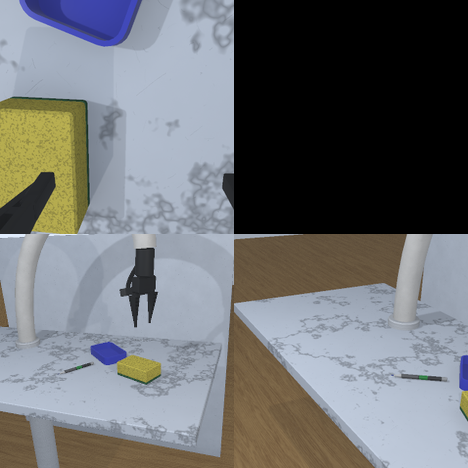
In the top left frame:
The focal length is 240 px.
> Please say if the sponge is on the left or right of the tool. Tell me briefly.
Left!
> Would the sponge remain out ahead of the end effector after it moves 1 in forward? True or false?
True
